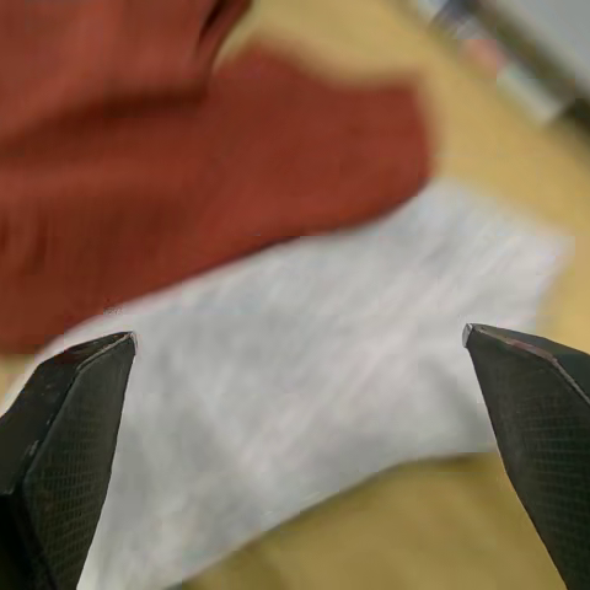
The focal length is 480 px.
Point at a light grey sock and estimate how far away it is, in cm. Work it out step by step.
Position in the image: (302, 369)
Opposite edges: (260, 254), (351, 485)
Apparent size = √((351 - 260)² + (485 - 254)²) = 248 px
Actual size ≈ 8.2 cm
Distance = focal length · actual size / apparent size = 480 · 8.2 / 248 = 15.9 cm
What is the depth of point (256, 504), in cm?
13.5
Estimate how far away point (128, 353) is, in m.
0.103
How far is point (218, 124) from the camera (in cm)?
19.2
